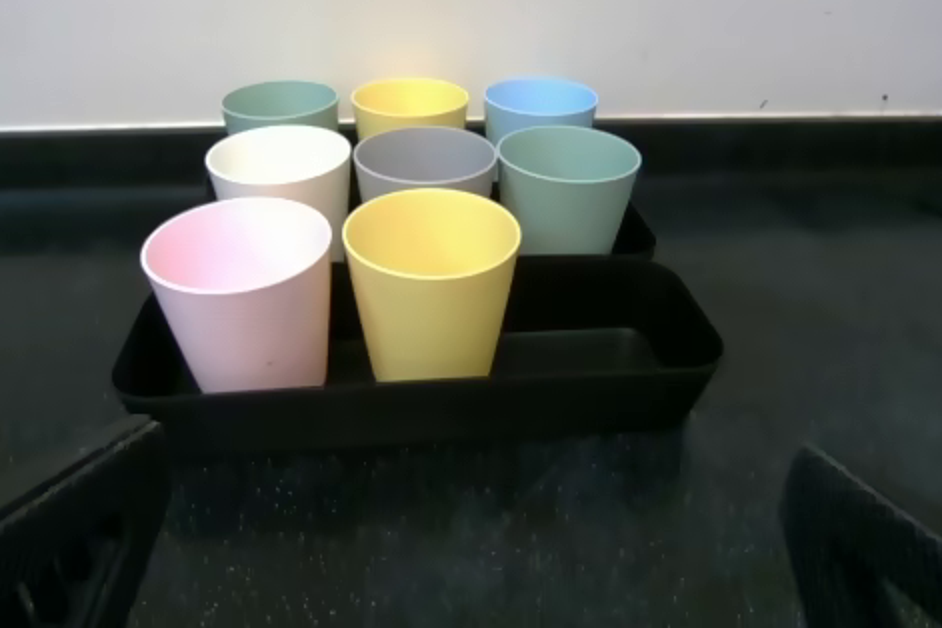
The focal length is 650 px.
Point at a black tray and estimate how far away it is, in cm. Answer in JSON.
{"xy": [577, 405], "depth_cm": 28.6}
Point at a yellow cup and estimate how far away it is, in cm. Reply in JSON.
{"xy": [429, 289], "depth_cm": 25.2}
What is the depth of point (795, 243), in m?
0.463
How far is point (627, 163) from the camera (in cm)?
36.8
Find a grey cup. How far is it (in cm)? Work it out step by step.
Pixel: (425, 161)
Endpoints: (355, 165), (497, 160)
Size in the image = sqrt((497 - 355)^2 + (165 - 160)^2) = 142 px
Physical size ≈ 7.9 cm
Depth = focal length * physical size / size in the image = 650 * 7.9 / 142 = 36.2 cm
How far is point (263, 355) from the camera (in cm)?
26.6
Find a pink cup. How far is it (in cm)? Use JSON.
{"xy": [243, 299], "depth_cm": 24.4}
